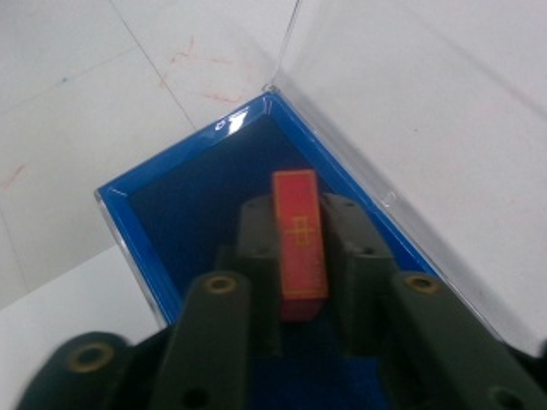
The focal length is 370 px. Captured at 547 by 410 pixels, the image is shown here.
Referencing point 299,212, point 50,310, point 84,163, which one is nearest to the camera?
point 299,212

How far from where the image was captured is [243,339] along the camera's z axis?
57 millimetres

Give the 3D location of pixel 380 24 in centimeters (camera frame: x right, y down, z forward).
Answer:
(5.5, -9.3, 19.2)

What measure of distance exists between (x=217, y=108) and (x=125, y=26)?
8.0 cm

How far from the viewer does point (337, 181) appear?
13.7 cm

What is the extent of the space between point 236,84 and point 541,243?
0.475 ft

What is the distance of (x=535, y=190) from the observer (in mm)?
151

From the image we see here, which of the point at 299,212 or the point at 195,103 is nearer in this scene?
the point at 299,212

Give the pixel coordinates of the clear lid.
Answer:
(450,128)

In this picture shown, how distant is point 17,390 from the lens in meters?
0.13

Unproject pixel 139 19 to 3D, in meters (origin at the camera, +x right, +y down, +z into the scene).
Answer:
(-0.074, -0.103, 0.203)

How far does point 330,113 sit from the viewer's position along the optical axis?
0.17m

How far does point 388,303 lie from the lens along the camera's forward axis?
0.07 meters

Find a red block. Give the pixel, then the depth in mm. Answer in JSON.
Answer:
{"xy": [298, 240], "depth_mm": 90}

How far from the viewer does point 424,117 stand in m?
0.17

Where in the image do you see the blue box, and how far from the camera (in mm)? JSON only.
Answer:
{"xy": [185, 205], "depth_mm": 137}

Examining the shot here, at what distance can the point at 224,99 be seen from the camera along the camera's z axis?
177 millimetres

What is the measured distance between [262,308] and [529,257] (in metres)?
0.12

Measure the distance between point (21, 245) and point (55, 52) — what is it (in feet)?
0.36

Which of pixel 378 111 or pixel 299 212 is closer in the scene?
pixel 299 212
